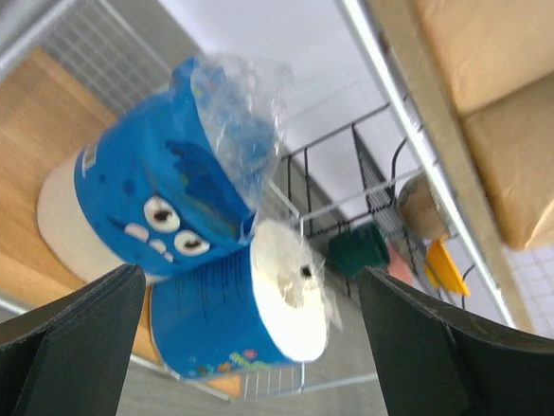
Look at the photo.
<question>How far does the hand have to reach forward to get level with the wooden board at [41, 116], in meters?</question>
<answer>0.168 m</answer>
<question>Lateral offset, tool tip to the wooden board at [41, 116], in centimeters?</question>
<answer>16.3 cm to the left</answer>
